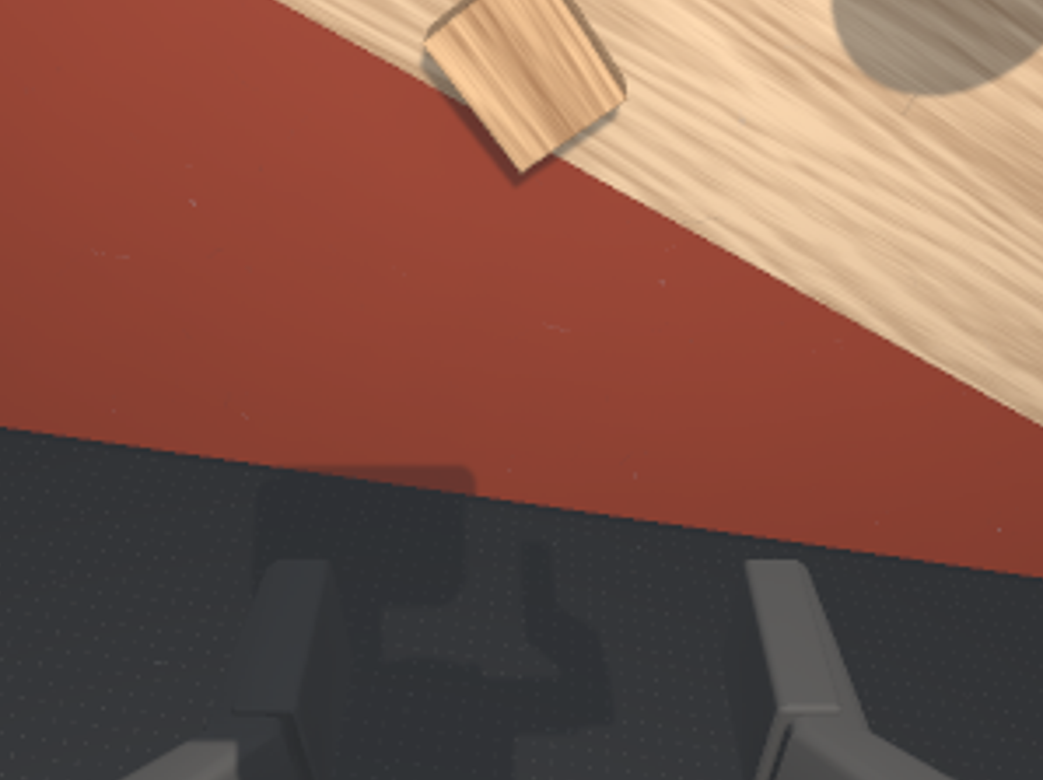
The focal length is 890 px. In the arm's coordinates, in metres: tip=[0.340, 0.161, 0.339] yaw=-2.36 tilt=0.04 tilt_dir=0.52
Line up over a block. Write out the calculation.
Block: pixel (526, 57)
Where the gripper would land: (562, 86)
Gap right in the image ≈ -0.013 m
Gap up in the image ≈ 0.011 m
Image right, in the arm's axes = (cos(yaw), sin(yaw)) = (cos(-2.36), sin(-2.36)) = (-0.710, -0.704)
Image up, in the arm's axes = (-sin(yaw), cos(yaw)) = (0.704, -0.710)
Move = gap right * image right + gap up * image up = -0.013 * (-0.710, -0.704) + 0.011 * (0.704, -0.710) = (0.017, 0.001) m
Target = tip + move = (0.340, 0.161) + (0.017, 0.001) = (0.357, 0.162) m
Distance to move = sqrt(0.017^2 + 0.001^2) = 0.017 m
Lined up to begin with (within 0.02 m)? 0.017 < 0.02, so yes
